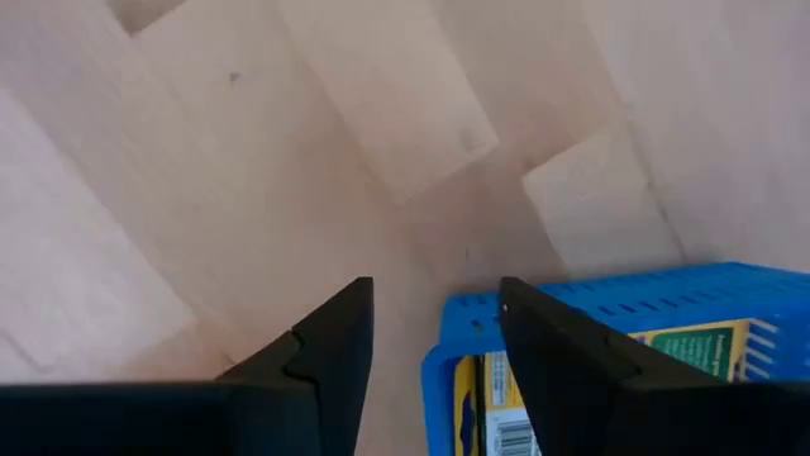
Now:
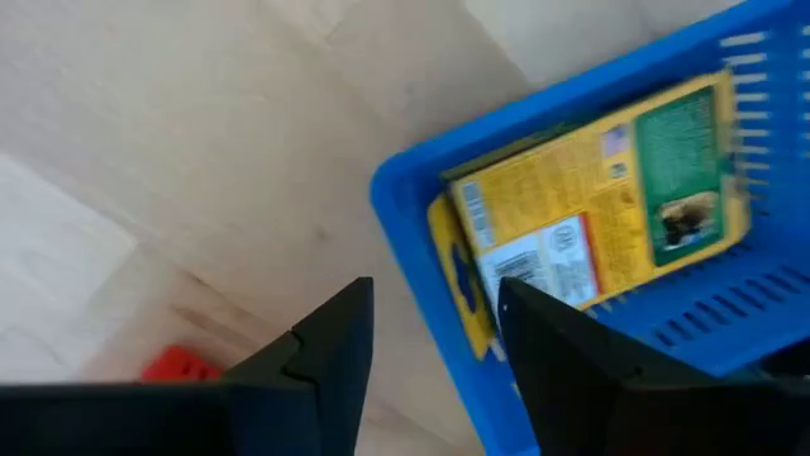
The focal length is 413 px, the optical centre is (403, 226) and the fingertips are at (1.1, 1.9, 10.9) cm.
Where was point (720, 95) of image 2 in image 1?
[735, 335]
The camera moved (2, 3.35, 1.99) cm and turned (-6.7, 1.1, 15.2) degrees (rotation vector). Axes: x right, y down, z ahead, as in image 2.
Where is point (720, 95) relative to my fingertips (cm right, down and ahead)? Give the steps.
Match in image 1: (735, 335)
Lens distortion: small
Corrected for the turn = (735, 335) rotated by (6.7, -1.1, -15.2) degrees = (729, 197)
Shift in y = 197 − 95 = 102 px
Pixels from centre = 197 − 226 = -29 px
Depth = (focal length × move down − pixels from centre × move ahead) / shift = (413 × 3.35 − (-29) × 1.99) / 102 = (1383.55 − (-57.71)) / 102 = 1441.26 / 102 = 14.1 cm
Right of the camera ≈ 11.0 cm
Down from the camera ≈ -4.5 cm
Offset = (right, down, depth) − fingertips = (11.0, -4.5, 14.1) − (1.1, 1.9, 10.9) = (9.9, -6.4, 3.2) cm
Is that point where the fingertips would close? no
